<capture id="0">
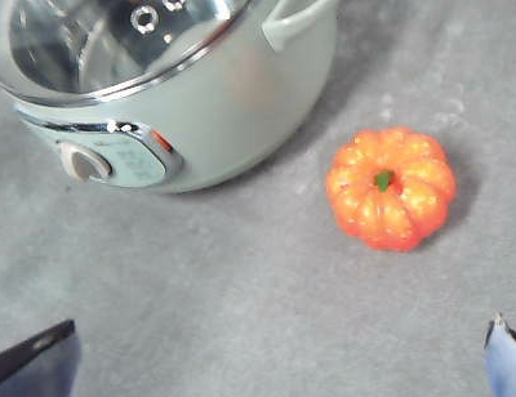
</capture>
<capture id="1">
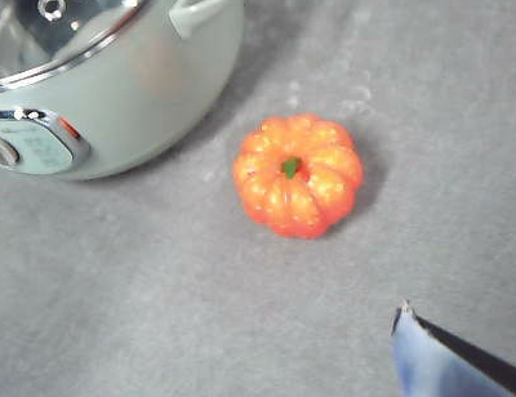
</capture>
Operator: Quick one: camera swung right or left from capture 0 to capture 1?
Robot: right
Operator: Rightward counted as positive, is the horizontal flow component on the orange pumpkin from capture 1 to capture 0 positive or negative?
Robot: positive
